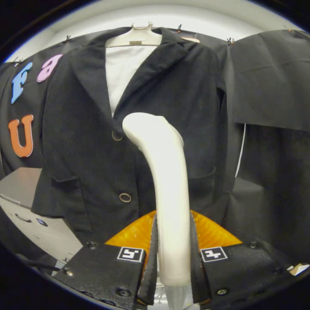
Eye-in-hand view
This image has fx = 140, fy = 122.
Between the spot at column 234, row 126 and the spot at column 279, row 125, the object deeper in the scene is the spot at column 234, row 126.
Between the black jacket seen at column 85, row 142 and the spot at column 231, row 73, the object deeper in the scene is the spot at column 231, row 73.
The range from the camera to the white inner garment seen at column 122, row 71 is 20.0 centimeters.
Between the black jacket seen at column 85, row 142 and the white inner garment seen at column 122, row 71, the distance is 15.6 centimeters.
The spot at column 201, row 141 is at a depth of 22.7 centimeters.
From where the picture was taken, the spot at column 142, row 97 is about 20.6 centimeters away.
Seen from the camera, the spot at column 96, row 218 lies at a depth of 22.5 centimeters.
